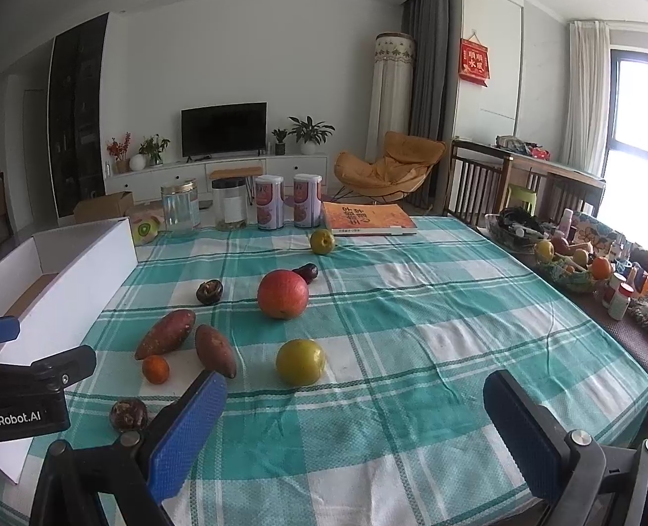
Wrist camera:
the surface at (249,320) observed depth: 40 cm
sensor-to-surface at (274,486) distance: 19 cm
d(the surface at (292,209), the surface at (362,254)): 25 cm
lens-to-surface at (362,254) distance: 59 cm
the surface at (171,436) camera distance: 7 cm
